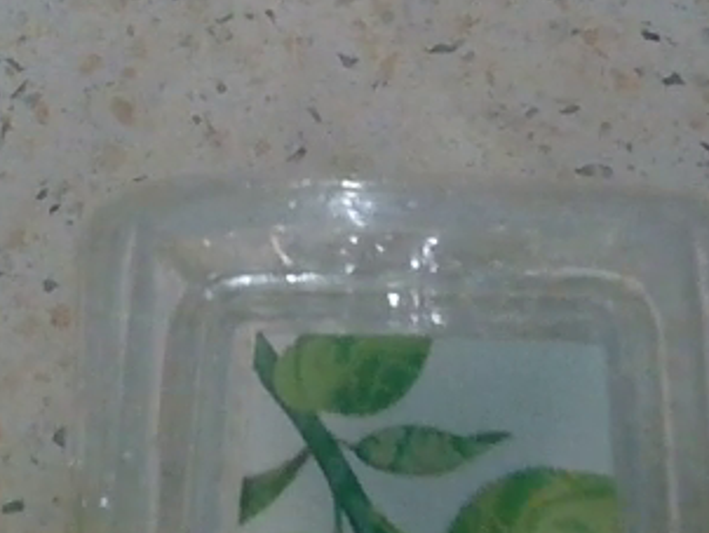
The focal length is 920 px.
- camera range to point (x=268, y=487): 0.072 m.
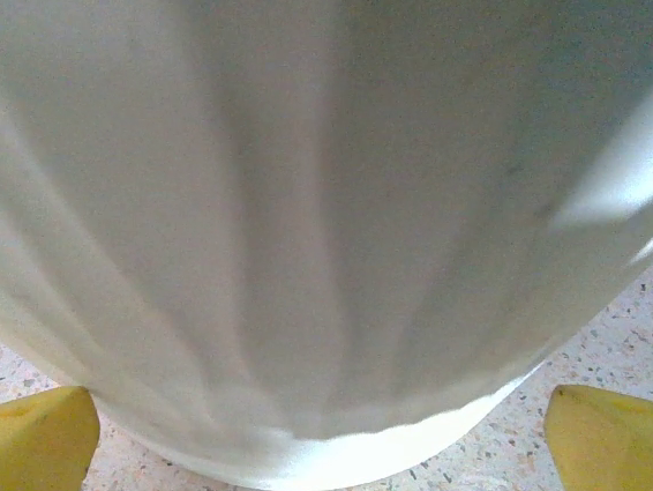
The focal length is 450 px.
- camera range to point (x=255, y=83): 0.040 m.
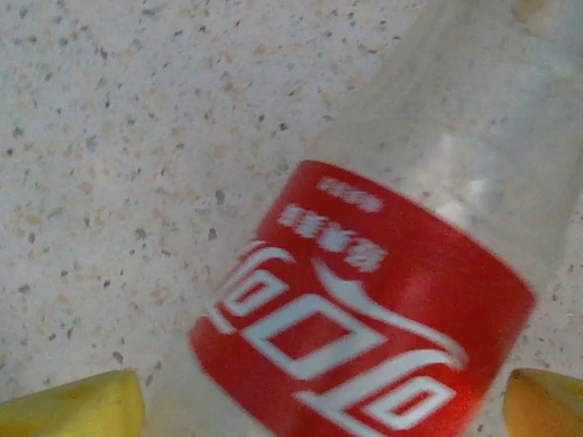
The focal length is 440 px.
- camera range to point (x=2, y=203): 0.141 m.
